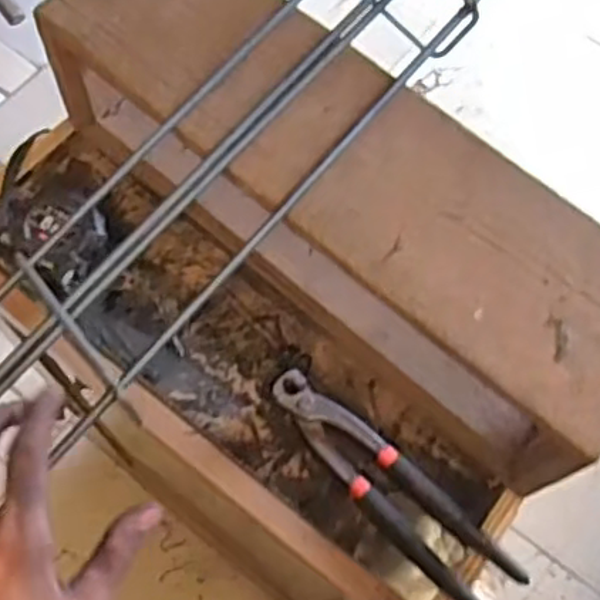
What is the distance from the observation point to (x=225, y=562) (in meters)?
1.446

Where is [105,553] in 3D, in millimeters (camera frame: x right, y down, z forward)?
(-93, 121, 401)

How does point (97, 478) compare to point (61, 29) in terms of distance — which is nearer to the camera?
point (61, 29)

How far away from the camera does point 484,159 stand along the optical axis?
540 mm

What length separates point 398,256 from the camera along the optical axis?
1.676 ft

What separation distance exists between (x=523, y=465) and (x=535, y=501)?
3.240ft

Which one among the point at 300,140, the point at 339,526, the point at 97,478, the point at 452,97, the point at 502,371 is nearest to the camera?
the point at 502,371

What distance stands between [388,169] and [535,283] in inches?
4.67

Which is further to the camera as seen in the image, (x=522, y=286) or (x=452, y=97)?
(x=452, y=97)

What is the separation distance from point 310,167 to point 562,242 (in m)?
0.171

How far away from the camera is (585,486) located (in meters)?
1.535

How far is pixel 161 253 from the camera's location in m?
0.669

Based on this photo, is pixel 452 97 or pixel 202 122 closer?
pixel 202 122

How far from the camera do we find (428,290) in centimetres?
50.6

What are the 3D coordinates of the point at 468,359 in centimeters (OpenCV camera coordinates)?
(10.1, 3.5, 48.6)

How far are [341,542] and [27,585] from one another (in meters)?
0.283

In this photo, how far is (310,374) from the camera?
638 mm

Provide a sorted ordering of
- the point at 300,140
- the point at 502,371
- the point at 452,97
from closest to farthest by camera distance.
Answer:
the point at 502,371 → the point at 300,140 → the point at 452,97

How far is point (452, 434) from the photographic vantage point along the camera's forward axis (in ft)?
2.023

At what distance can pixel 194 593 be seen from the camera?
1447 millimetres

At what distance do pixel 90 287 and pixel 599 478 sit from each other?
4.207 feet

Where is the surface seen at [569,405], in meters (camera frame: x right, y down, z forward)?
(0.158, 0.062, 0.478)
